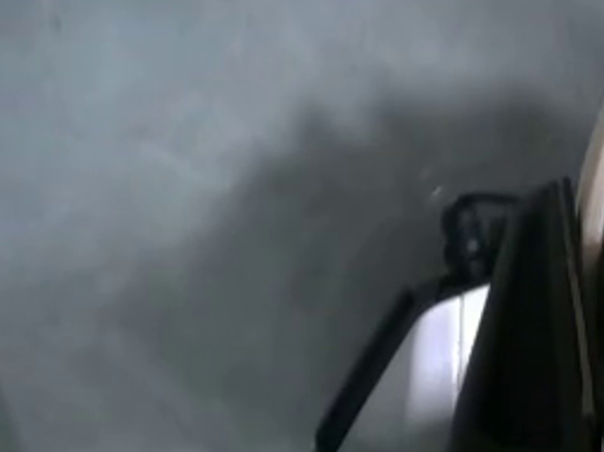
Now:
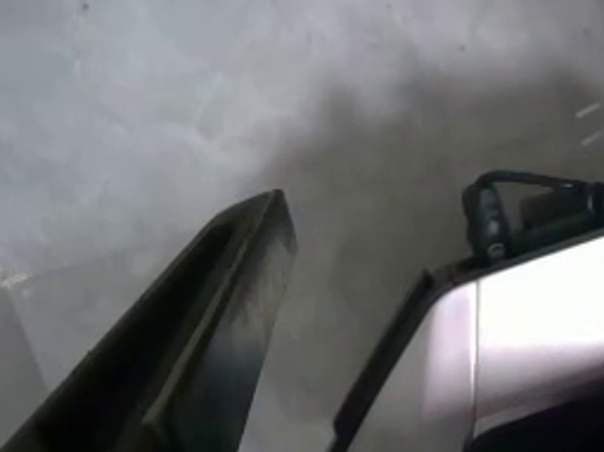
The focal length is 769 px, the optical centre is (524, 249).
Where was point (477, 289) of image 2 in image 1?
[461, 304]
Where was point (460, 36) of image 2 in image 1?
[431, 62]
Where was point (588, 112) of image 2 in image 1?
[554, 137]
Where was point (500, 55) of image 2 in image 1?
[470, 80]
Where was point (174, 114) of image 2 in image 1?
[146, 133]
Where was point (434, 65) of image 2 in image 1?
[406, 89]
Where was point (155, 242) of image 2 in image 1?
[123, 260]
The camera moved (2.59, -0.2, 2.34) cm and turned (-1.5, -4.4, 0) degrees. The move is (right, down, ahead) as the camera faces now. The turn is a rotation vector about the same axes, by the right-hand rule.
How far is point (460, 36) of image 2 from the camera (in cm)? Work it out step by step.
Match in image 1: (431, 62)
Lens distortion: small
Without the rotation = (431, 62) rotated by (1.5, 4.4, 0) degrees = (490, 42)
Shift in x = 490 − 460 = 30 px
Pixels from centre = 490 − 524 = -34 px
Depth = (focal length × move right − pixels from centre × move ahead) / shift = (769 × 2.59 − (-34) × 2.34) / 30 = (1991.71 − (-79.56)) / 30 = 2071.27 / 30 = 69.0 cm
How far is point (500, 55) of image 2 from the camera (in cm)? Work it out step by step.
Match in image 1: (470, 80)
Lens distortion: small
Without the rotation = (470, 80) rotated by (1.5, 4.4, 0) degrees = (529, 59)
Shift in x = 529 − 500 = 29 px
Pixels from centre = 529 − 524 = 5 px
Depth = (focal length × move right − pixels from centre × move ahead) / shift = (769 × 2.59 − 5 × 2.34) / 29 = (1991.71 − 11.7) / 29 = 1980.01 / 29 = 68.3 cm
